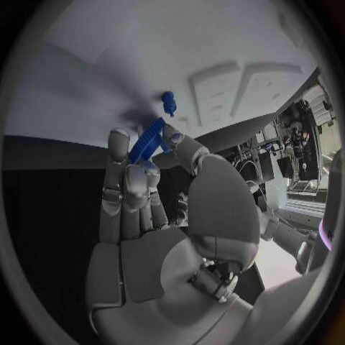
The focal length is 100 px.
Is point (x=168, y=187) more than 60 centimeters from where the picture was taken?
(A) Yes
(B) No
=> A
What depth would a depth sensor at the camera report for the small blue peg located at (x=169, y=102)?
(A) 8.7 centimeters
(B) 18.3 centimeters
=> A
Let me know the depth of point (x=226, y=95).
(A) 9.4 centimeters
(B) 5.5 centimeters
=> A
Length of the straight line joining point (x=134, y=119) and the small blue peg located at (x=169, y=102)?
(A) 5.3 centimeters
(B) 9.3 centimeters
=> A
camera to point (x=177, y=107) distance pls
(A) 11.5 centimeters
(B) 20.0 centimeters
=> A
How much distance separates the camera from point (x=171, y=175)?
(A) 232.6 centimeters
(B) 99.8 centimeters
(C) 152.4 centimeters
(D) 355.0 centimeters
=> C
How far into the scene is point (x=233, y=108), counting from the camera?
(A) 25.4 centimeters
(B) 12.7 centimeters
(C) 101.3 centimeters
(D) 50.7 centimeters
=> B
